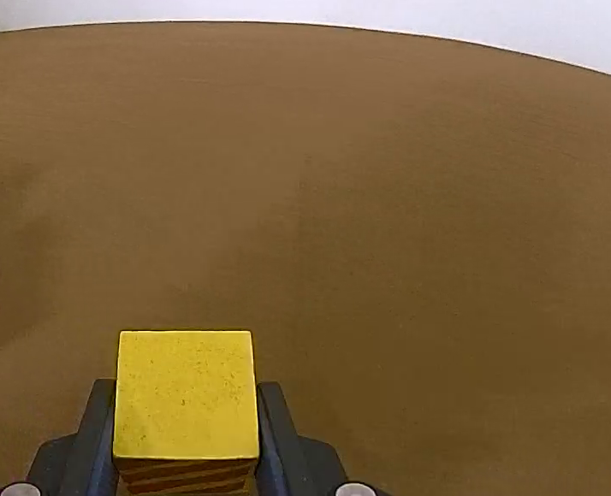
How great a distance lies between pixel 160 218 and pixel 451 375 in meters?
0.134

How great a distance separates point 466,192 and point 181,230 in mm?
131

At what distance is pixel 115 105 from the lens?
11.14 inches

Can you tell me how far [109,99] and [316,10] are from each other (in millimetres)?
167

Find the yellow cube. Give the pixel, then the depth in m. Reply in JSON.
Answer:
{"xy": [186, 394], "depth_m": 0.102}

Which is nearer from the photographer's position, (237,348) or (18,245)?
(237,348)

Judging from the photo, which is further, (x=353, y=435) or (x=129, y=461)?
(x=353, y=435)

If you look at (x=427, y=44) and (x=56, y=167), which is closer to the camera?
(x=56, y=167)

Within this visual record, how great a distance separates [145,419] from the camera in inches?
3.84

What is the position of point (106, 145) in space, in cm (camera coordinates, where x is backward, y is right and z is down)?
(-25.6, -10.1, -5.4)

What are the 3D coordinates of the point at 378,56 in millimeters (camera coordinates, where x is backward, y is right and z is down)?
(-331, 52, -124)

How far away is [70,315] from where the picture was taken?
182mm

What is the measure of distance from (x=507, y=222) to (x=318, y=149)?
0.096 metres

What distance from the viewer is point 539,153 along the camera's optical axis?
0.266 metres

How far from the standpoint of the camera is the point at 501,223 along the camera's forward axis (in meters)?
0.226

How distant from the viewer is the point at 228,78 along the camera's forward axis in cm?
30.5

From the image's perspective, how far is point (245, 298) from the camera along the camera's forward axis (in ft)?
0.627

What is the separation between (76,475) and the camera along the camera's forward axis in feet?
0.253
